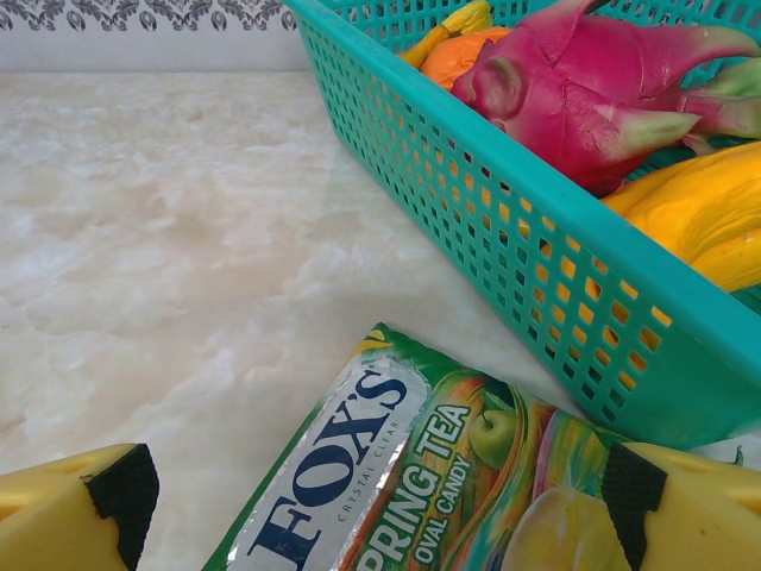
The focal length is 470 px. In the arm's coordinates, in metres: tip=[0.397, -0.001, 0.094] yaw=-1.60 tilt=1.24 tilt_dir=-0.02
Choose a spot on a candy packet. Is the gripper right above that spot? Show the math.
Candy packet: at (416, 476)
Where the gripper would land: (384, 549)
Error right in the picture: about 0.010 m
Error up in the picture: about 0.021 m
Picture right, in the arm's axes = (cos(yaw), sin(yaw)) = (cos(-1.60), sin(-1.60)) = (-0.029, -1.000)
Picture up, in the arm's axes = (-sin(yaw), cos(yaw)) = (1.000, -0.029)
Move = error right * picture right + error up * picture up = 0.010 * (-0.029, -1.000) + 0.021 * (1.000, -0.029) = (0.021, -0.011) m
Target = tip + move = (0.397, -0.001) + (0.021, -0.011) = (0.418, -0.012) m
Length of the move = sqrt(0.021^2 + (-0.011)^2) = 0.024 m
Lined up (within 0.02 m)? 0.024 >= 0.02, so no
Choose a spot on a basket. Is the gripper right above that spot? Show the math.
Basket: at (500, 238)
Where the gripper would land: (384, 549)
Error right in the picture: about 0.044 m
Error up in the picture: about 0.098 m
Picture right, in the arm's axes = (cos(yaw), sin(yaw)) = (cos(-1.60), sin(-1.60)) = (-0.029, -1.000)
Picture up, in the arm's axes = (-sin(yaw), cos(yaw)) = (1.000, -0.029)
Move = error right * picture right + error up * picture up = 0.044 * (-0.029, -1.000) + 0.098 * (1.000, -0.029) = (0.097, -0.047) m
Target = tip + move = (0.397, -0.001) + (0.097, -0.047) = (0.494, -0.048) m
Length of the move = sqrt(0.097^2 + (-0.047)^2) = 0.108 m
Lined up (within 0.02 m)? 0.108 >= 0.02, so no
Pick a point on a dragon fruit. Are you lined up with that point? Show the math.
Dragon fruit: at (583, 83)
Where the gripper would land: (384, 549)
Error right in the picture: about 0.094 m
Error up in the picture: about 0.180 m
Picture right, in the arm's axes = (cos(yaw), sin(yaw)) = (cos(-1.60), sin(-1.60)) = (-0.029, -1.000)
Picture up, in the arm's axes = (-sin(yaw), cos(yaw)) = (1.000, -0.029)
Move = error right * picture right + error up * picture up = 0.094 * (-0.029, -1.000) + 0.180 * (1.000, -0.029) = (0.177, -0.099) m
Target = tip + move = (0.397, -0.001) + (0.177, -0.099) = (0.574, -0.100) m
Length of the move = sqrt(0.177^2 + (-0.099)^2) = 0.203 m
Lined up (within 0.02 m)? 0.203 >= 0.02, so no
